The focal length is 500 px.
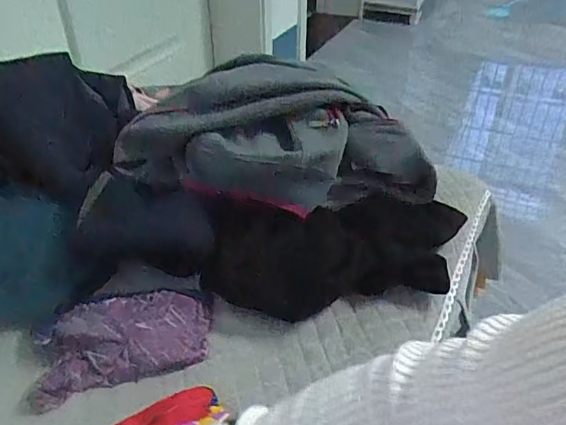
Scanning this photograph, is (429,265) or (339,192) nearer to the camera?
(429,265)

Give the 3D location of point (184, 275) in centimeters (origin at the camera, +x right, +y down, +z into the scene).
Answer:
(-11.5, 7.3, 58.9)

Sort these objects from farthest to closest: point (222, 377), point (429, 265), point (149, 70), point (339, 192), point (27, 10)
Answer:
point (149, 70), point (27, 10), point (339, 192), point (429, 265), point (222, 377)

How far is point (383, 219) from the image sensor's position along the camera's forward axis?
0.628 m

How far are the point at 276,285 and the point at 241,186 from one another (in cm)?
12.5

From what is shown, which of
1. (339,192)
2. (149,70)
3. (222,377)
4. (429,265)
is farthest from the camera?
(149,70)

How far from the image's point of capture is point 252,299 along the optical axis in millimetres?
584

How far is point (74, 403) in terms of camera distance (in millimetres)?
490

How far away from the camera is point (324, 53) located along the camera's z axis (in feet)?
7.407

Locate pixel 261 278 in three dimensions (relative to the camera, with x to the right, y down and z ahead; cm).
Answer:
(-2.5, 7.6, 58.0)

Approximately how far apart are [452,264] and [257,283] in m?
0.257

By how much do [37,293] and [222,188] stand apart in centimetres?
23.4

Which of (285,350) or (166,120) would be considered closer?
(285,350)

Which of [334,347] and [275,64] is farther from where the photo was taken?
[275,64]

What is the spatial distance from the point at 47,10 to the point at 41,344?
819 millimetres

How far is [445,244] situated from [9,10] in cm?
98.2

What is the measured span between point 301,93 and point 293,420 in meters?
0.406

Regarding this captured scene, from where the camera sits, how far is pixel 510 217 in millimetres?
1200

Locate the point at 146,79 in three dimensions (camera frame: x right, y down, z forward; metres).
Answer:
(-0.642, -0.627, 2.374)

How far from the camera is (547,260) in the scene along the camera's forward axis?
1.243 metres

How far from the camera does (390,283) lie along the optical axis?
573 mm

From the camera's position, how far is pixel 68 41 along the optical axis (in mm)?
1143

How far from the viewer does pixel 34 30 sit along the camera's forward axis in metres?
1.082
